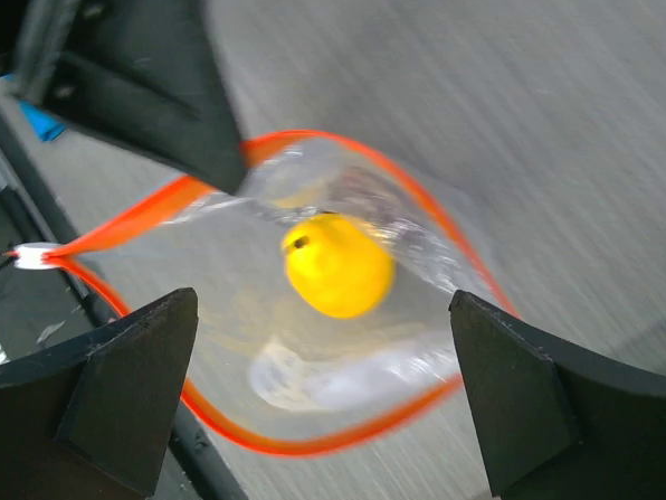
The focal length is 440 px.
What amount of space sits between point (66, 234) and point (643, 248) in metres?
0.55

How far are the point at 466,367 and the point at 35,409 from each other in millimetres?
110

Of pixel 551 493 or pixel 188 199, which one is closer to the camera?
pixel 551 493

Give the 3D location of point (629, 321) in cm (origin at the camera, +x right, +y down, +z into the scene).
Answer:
(25.0, 6.0, 36.7)

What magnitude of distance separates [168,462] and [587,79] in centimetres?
52.7

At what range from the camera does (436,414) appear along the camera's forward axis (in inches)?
15.43

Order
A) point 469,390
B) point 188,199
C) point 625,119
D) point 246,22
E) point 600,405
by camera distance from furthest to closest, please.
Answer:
1. point 246,22
2. point 625,119
3. point 188,199
4. point 469,390
5. point 600,405

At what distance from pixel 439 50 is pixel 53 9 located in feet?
1.10

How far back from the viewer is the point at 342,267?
10.79 inches

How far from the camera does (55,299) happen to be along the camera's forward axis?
0.45 m

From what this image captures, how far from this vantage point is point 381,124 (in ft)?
1.31

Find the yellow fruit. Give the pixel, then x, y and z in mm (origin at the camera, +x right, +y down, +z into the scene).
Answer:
(338, 265), at (3, 10, 273)

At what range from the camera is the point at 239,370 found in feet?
1.38

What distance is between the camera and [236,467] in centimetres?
42.1

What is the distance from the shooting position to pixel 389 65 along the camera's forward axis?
15.70 inches

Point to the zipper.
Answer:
(306, 447)

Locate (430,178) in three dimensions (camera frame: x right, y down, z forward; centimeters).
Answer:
(8.8, -6.4, 39.3)

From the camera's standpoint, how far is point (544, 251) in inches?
14.87

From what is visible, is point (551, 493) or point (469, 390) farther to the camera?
point (469, 390)
